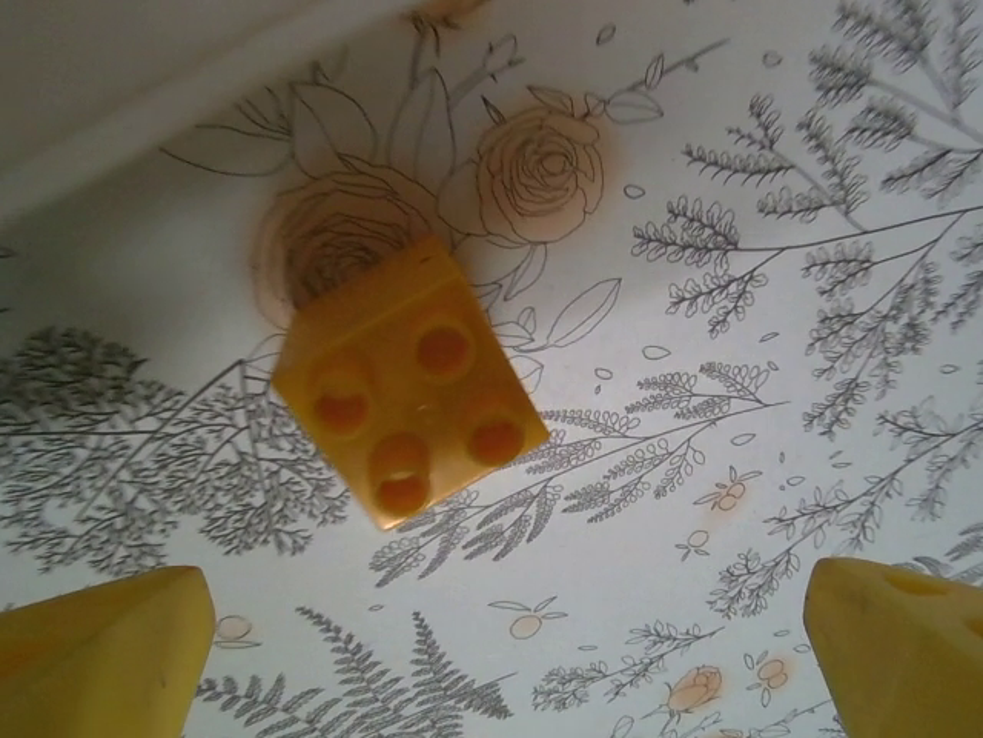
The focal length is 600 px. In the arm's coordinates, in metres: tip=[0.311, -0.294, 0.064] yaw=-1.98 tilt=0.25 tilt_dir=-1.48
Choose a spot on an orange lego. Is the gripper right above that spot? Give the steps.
Orange lego: pixel (393, 372)
Where the gripper would land: (460, 454)
Gap right in the image ≈ -0.015 m
Gap up in the image ≈ 0.035 m
Image right, in the arm's axes = (cos(yaw), sin(yaw)) = (cos(-1.98), sin(-1.98)) = (-0.398, -0.917)
Image up, in the arm's axes = (-sin(yaw), cos(yaw)) = (0.917, -0.398)
Move = gap right · image right + gap up · image up = -0.015 · (-0.398, -0.917) + 0.035 · (0.917, -0.398) = (0.038, 0.000) m
Goal = tip + move = (0.311, -0.294) + (0.038, 0.000) = (0.349, -0.294) m
Distance to move = √(0.038² + 0.000²) = 0.038 m
Lined up (within 0.02 m)? 0.038 ≥ 0.02, so no
